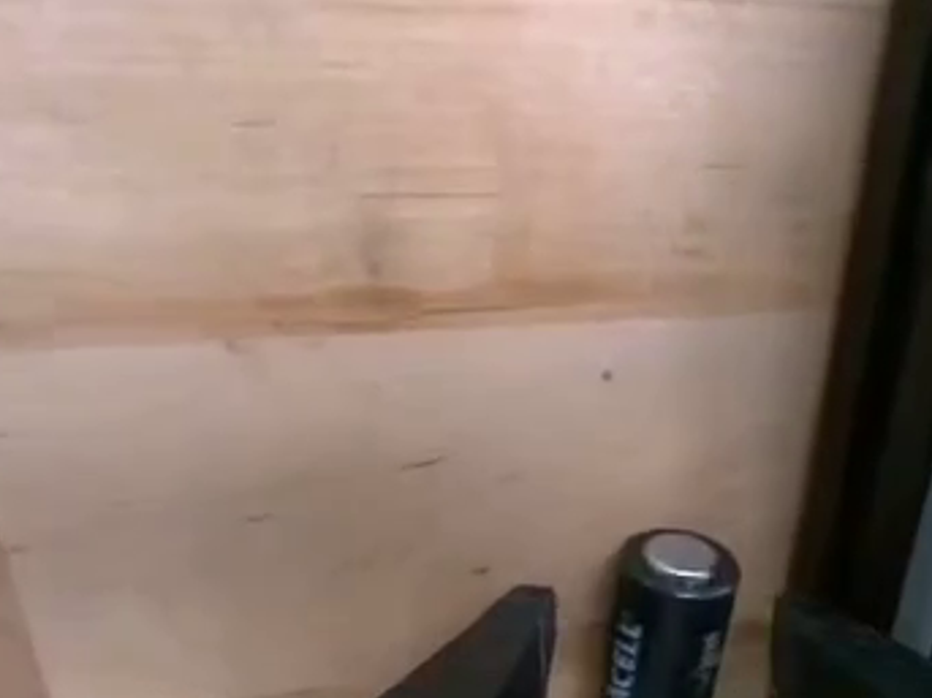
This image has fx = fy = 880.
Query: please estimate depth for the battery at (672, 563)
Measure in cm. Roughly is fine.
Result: 10 cm
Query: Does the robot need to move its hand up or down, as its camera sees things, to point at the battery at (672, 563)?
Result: up
